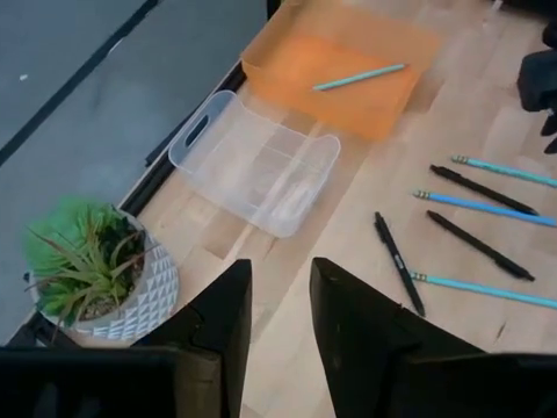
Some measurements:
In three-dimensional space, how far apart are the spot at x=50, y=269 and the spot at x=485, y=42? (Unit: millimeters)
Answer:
It comes to 742 mm.
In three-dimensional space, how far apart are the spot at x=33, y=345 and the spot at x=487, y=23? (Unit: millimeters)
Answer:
It comes to 869 mm.
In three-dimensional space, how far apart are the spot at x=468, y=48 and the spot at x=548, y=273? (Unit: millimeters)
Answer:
It comes to 395 mm.
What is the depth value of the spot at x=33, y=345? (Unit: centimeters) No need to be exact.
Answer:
43 cm.
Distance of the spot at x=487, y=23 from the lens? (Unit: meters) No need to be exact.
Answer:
About 0.69 m from the camera.
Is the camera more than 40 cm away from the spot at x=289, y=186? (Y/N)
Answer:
Y.
